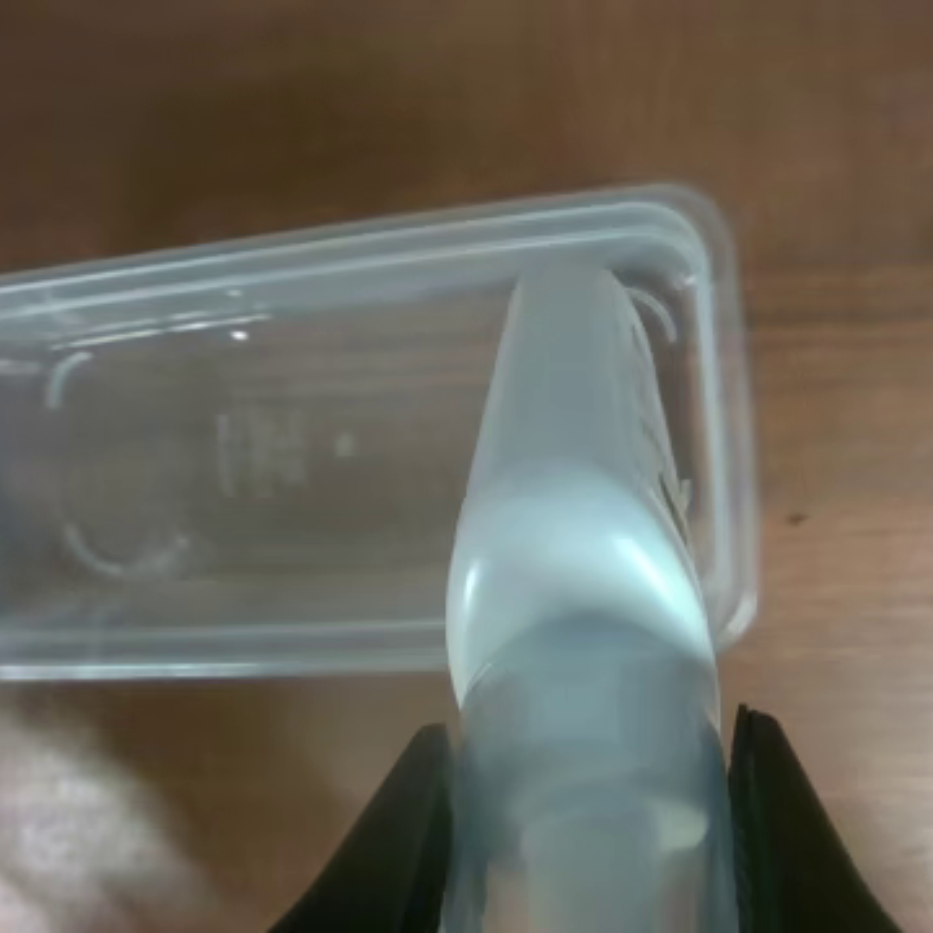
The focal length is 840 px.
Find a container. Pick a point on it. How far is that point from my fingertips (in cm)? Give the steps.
Where the fingertips would meet: at (540, 772), depth: about 9.5 cm
Container: at (138, 449), depth: about 37.8 cm
Ahead = object depth - fingertip depth = 37.8 - 9.5 = 28.3 cm
Right of the fingertips: about -18.2 cm
Down from the fingertips: about -4.1 cm
Straight-line distance = sqrt(ahead^2 + right^2 + down^2) = sqrt(28.3^2 + (-18.2)^2 + (-4.1)^2) = 33.9 cm
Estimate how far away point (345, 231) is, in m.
0.349
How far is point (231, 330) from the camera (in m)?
0.363
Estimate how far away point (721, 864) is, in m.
0.065
